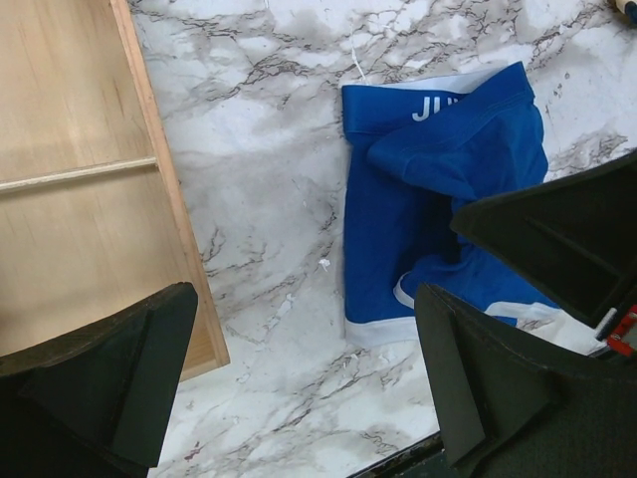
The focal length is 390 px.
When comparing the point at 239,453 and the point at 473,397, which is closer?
the point at 473,397

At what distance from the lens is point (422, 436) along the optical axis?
1.086ft

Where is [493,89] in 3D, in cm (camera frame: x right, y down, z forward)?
(12.2, -11.0, 27.5)

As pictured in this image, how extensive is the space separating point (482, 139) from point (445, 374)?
193 mm

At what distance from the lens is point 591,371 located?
0.065m

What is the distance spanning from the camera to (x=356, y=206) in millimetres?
272

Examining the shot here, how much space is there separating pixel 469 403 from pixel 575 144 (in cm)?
34.0

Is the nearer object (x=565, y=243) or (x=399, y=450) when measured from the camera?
(x=565, y=243)

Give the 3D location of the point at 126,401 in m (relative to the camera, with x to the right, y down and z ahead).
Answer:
(-0.048, 0.039, 0.096)

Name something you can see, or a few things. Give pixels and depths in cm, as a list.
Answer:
- wooden tray (171, 199): 18.4 cm

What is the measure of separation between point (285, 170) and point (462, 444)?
192mm

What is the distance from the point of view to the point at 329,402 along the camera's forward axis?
0.958 ft

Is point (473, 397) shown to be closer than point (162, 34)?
Yes

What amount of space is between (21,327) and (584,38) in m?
0.463

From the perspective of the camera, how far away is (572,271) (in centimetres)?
16.5

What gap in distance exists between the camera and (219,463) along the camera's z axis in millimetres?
267

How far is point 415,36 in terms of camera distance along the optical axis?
0.894ft

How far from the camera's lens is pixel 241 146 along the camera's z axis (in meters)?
0.240
